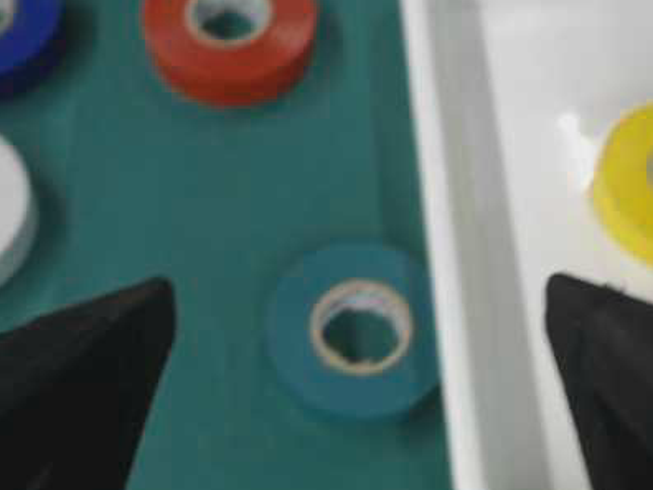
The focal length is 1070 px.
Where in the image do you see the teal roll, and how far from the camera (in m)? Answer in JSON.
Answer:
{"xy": [353, 330], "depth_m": 0.405}

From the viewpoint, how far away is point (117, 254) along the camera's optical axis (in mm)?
419

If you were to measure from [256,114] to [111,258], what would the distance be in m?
0.087

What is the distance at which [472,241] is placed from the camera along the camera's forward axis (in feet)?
1.362

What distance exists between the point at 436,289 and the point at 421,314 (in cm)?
2.4

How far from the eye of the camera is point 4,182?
0.415 metres

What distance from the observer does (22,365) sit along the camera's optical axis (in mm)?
112

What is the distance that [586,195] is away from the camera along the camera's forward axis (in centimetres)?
43.5

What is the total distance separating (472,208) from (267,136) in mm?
91

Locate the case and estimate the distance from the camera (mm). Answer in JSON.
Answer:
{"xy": [465, 284], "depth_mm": 378}

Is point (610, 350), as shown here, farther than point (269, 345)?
No

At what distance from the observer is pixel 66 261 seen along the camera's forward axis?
0.417 metres

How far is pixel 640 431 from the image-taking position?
0.113 metres

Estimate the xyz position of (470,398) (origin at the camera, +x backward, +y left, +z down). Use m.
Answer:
(-0.350, -0.047, 0.051)

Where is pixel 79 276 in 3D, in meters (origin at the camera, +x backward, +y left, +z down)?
(-0.414, 0.094, 0.012)

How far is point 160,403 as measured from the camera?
390 mm

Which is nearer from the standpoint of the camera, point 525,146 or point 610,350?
point 610,350

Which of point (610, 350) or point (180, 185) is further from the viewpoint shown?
point (180, 185)

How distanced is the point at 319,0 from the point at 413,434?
0.676 feet
